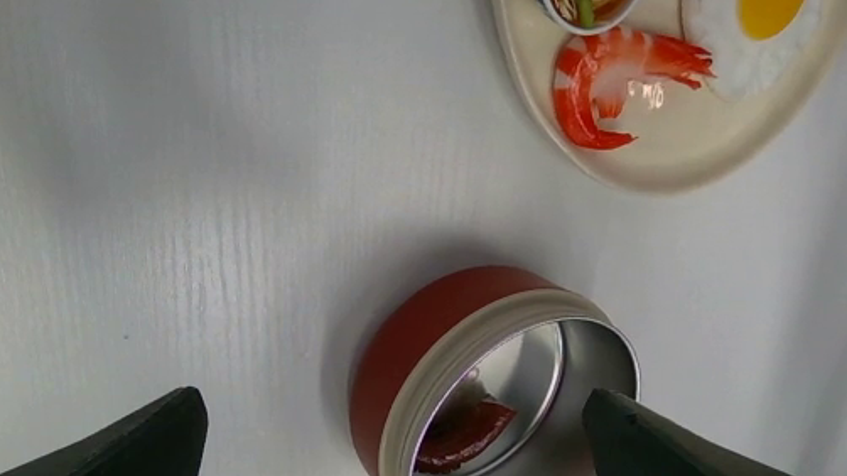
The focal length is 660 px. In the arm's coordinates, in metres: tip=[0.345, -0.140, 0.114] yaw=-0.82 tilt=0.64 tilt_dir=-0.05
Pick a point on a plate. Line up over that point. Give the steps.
Plate: pixel (695, 137)
Spot straight below the gripper: (264, 265)
Error right in the picture ≈ 0.198 m
Error up in the picture ≈ 0.032 m
Picture right, in the arm's axes = (cos(yaw), sin(yaw)) = (cos(-0.82), sin(-0.82)) = (0.682, -0.731)
Picture up, in the arm's axes = (-sin(yaw), cos(yaw)) = (0.731, 0.682)
Move = error right × picture right + error up × picture up = 0.198 × (0.682, -0.731) + 0.032 × (0.731, 0.682) = (0.158, -0.123) m
New position = tip + move = (0.345, -0.140) + (0.158, -0.123) = (0.503, -0.263) m
Distance to move = √(0.158² + (-0.123)²) = 0.200 m
Lined up already (within 0.02 m)? 0.200 ≥ 0.02, so no
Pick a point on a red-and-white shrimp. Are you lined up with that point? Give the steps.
Red-and-white shrimp: pixel (598, 68)
Spot straight below the gripper: (264, 265)
Error right in the picture ≈ 0.125 m
Error up in the picture ≈ 0.064 m
Picture right, in the arm's axes = (cos(yaw), sin(yaw)) = (cos(-0.82), sin(-0.82)) = (0.682, -0.731)
Picture up, in the arm's axes = (-sin(yaw), cos(yaw)) = (0.731, 0.682)
Move = error right × picture right + error up × picture up = 0.125 × (0.682, -0.731) + 0.064 × (0.731, 0.682) = (0.132, -0.048) m
New position = tip + move = (0.345, -0.140) + (0.132, -0.048) = (0.477, -0.188) m
Distance to move = √(0.132² + (-0.048)²) = 0.140 m
Lined up (within 0.02 m)? 0.140 ≥ 0.02, so no
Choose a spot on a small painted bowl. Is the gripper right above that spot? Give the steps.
Small painted bowl: pixel (616, 0)
Spot straight below the gripper: (264, 265)
Error right in the picture ≈ 0.120 m
Error up in the picture ≈ 0.086 m
Picture right, in the arm's axes = (cos(yaw), sin(yaw)) = (cos(-0.82), sin(-0.82)) = (0.682, -0.731)
Picture up, in the arm's axes = (-sin(yaw), cos(yaw)) = (0.731, 0.682)
Move = error right × picture right + error up × picture up = 0.120 × (0.682, -0.731) + 0.086 × (0.731, 0.682) = (0.145, -0.029) m
New position = tip + move = (0.345, -0.140) + (0.145, -0.029) = (0.490, -0.169) m
Distance to move = √(0.145² + (-0.029)²) = 0.148 m
Lined up (within 0.02 m)? 0.148 ≥ 0.02, so no
